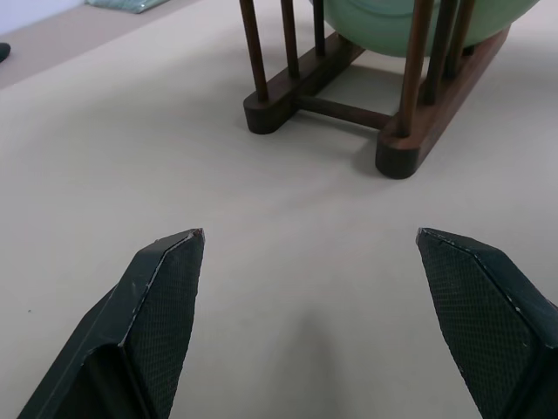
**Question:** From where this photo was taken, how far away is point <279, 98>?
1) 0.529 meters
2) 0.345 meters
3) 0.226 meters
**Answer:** 3)

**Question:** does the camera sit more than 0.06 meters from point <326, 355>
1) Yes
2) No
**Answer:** 1)

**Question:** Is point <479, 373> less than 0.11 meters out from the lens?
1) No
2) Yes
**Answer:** 2)

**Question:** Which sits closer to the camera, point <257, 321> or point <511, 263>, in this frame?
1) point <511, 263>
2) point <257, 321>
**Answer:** 1)

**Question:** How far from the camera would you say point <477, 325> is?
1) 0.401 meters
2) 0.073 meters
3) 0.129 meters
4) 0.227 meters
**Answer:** 2)

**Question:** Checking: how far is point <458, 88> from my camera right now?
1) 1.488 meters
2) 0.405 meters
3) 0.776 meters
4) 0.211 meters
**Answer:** 4)

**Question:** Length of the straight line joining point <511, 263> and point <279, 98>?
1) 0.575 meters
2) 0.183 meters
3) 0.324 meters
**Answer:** 2)

